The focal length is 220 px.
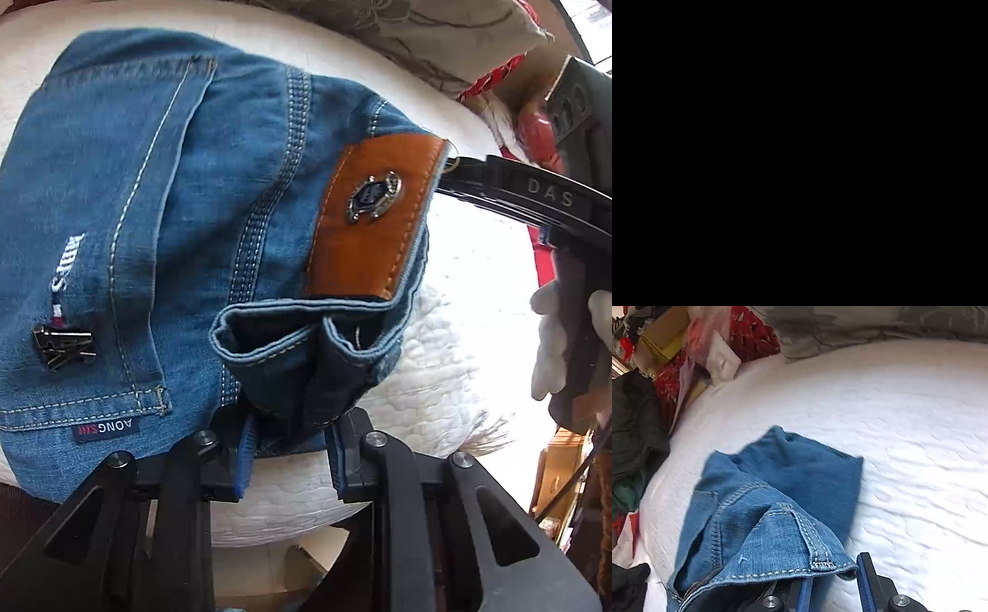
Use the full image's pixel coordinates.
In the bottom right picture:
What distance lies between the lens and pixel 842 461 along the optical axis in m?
0.20

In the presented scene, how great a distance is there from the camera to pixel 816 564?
0.306 feet

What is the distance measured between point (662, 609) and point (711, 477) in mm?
396

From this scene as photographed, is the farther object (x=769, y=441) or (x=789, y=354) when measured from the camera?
(x=789, y=354)

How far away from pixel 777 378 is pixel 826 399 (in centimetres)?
17.7

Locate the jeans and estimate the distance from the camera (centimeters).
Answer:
(767, 512), 13.4 centimeters

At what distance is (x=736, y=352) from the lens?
2.095ft

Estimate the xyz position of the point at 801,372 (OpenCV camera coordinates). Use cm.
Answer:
(-0.2, -15.5, 37.9)

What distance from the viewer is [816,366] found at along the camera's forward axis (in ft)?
1.19

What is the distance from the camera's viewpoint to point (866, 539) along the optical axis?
0.16 metres

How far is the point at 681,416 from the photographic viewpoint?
0.76 m

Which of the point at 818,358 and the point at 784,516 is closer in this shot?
the point at 784,516

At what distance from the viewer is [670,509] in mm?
395

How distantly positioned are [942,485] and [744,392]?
1.457 ft

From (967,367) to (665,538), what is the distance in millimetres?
554

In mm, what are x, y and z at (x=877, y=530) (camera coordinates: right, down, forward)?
(59, 54, 159)

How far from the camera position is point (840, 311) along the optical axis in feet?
0.98

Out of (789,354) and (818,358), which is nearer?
(818,358)
